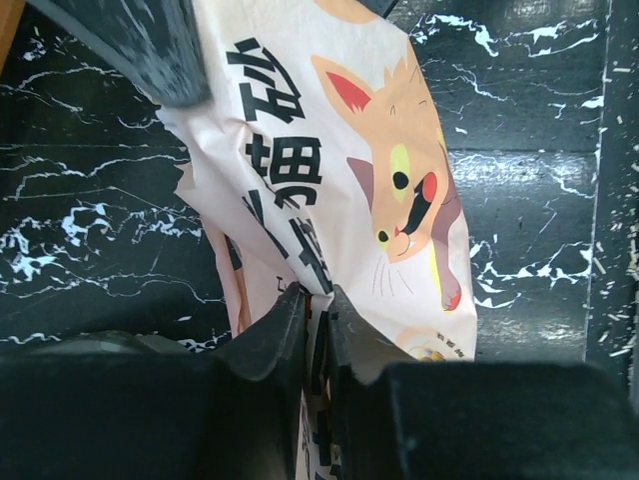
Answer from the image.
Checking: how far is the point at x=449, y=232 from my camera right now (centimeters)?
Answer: 19.4 centimeters
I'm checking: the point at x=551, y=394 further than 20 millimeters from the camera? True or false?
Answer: True
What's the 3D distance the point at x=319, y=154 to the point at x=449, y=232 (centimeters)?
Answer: 9.5 centimeters
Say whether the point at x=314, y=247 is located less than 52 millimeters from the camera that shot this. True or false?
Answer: False
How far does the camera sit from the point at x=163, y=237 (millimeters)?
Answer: 299 millimeters
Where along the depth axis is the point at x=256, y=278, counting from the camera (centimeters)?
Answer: 15.4 centimeters
